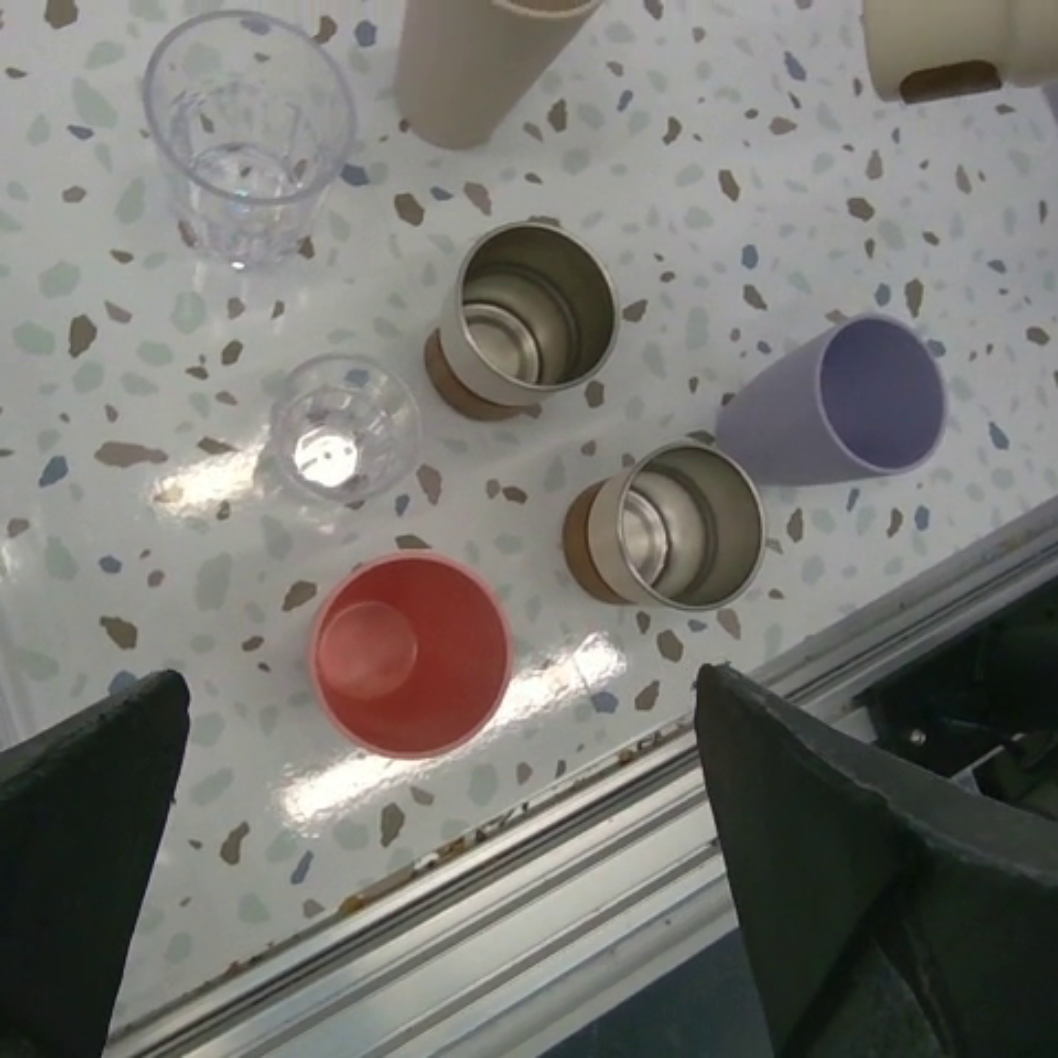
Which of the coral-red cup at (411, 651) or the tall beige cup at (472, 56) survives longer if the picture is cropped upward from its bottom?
the tall beige cup
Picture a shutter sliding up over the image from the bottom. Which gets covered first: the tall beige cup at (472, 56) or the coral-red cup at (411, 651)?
the coral-red cup
